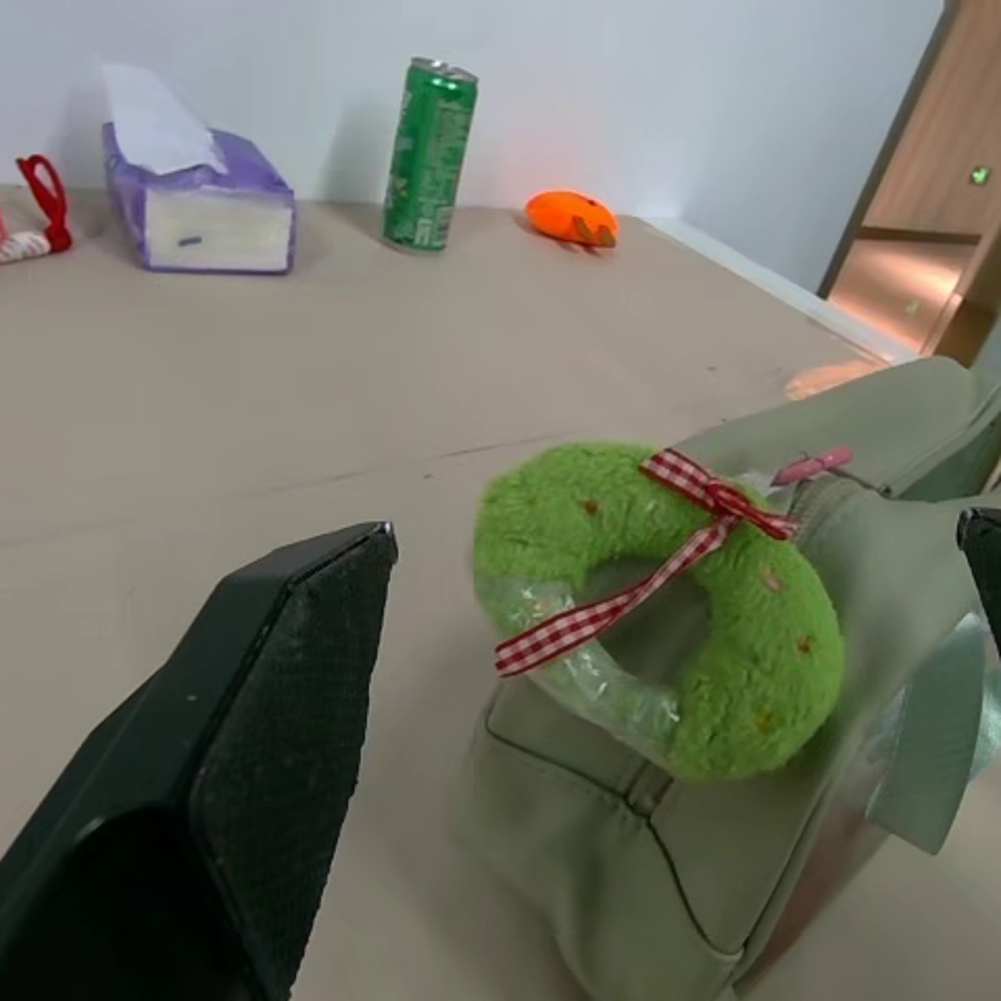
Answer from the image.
Between the tissue box at (197, 205) and the can at (430, 153), the nearer to the camera turns out to be the tissue box.
The actual length of the can at (430, 153) is close to six inches.
Edge to edge, the can at (430, 153) spans two inches.
